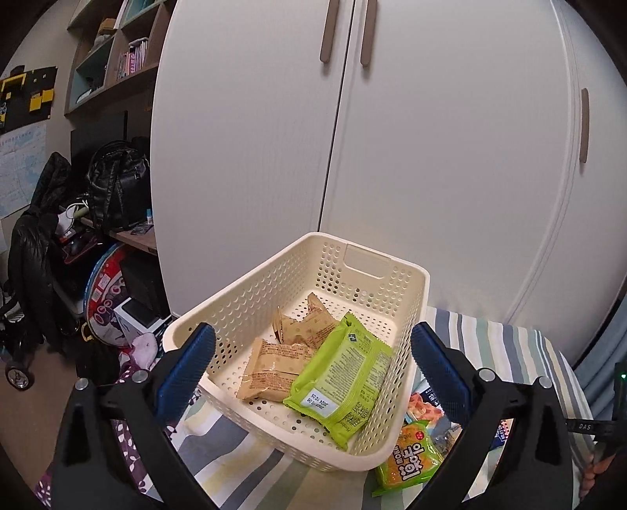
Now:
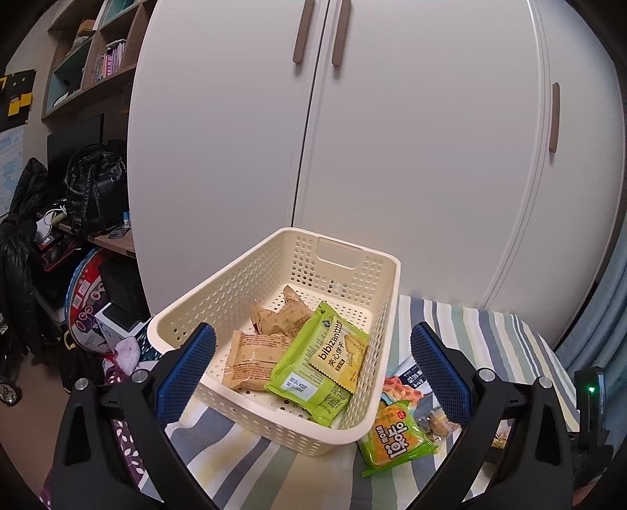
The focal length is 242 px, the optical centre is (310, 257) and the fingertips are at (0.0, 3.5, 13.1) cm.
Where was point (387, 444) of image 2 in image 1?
[401, 466]
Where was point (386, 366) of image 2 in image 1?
[411, 386]
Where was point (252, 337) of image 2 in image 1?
[274, 346]
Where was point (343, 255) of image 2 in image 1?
[371, 264]
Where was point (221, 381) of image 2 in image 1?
[238, 389]
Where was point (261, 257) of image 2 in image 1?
[286, 263]
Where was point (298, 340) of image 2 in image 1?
[321, 353]
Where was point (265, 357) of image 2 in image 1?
[286, 367]
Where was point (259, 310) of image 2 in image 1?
[282, 318]
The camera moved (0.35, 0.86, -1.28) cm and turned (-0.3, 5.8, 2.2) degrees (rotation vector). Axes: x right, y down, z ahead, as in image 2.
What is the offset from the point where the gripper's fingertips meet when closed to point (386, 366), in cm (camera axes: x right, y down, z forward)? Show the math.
In image 1: (411, 386)
Lens distortion: too large to triangulate
Estimated depth ≈ 17.5 cm
Right of the camera ≈ 6.1 cm
Down from the camera ≈ 8.8 cm
From the fingertips = (right, down, depth) − fingertips = (6.1, 8.8, 17.5) − (0.0, 3.5, 13.1) = (6.1, 5.3, 4.4) cm
Is that point where the fingertips would close? no
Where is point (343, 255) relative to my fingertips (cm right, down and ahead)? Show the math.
In image 1: (371, 264)
Lens distortion: small
With the camera's turn undone = (371, 264) rotated by (0.3, -5.8, -2.2) degrees = (346, 261)
Disparity in y = 261 − 255 = 6 px, too small to triangulate
Estimated depth ≈ 38.2 cm
Right of the camera = (x − centre x) × depth ÷ focal length = (343 − 310) × 38.2 ÷ 242 = 5.2 cm
Down from the camera = (y − centre y) × depth ÷ focal length = (255 − 257) × 38.2 ÷ 242 = -0.3 cm
From the fingertips = (right, down, depth) − fingertips = (5.2, -0.3, 38.2) − (0.0, 3.5, 13.1) = (5.2, -3.8, 25.1) cm
Is that point where the fingertips would close? no
